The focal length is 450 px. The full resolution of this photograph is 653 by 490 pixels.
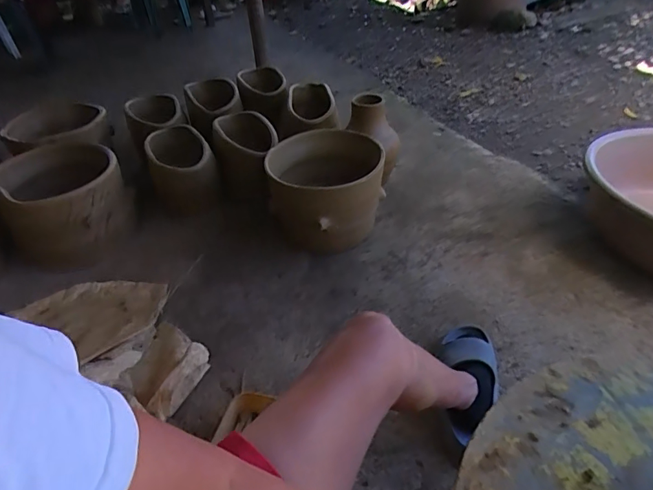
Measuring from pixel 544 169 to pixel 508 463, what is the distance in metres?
1.355

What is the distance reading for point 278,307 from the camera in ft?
3.426

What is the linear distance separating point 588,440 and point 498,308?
0.608 meters

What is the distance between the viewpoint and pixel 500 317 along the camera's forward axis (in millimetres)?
1000

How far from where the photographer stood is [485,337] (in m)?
0.930

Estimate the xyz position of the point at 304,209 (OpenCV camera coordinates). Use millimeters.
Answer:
(-55, -91, 1128)

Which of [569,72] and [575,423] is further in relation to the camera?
[569,72]

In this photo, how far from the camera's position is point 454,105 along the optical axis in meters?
2.055

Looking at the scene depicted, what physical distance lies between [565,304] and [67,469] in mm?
1052

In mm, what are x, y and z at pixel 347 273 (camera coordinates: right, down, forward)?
(53, 72, 1136)

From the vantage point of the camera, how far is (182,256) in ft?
4.070

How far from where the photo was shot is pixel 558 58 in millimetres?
2359

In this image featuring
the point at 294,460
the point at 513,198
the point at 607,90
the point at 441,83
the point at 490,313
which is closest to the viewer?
the point at 294,460

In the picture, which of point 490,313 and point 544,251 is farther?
point 544,251

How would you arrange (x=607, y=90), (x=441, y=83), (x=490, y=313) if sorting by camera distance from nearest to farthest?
(x=490, y=313), (x=607, y=90), (x=441, y=83)

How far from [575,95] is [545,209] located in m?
1.014

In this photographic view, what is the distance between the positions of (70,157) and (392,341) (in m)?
1.169

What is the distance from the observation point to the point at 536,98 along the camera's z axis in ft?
6.798

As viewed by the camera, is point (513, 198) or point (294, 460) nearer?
point (294, 460)

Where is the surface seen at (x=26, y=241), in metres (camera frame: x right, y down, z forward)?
(-0.839, -0.010, 1.249)

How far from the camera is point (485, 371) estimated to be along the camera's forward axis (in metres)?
0.808

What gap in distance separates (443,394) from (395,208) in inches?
31.52

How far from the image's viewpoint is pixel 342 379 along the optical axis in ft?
1.579
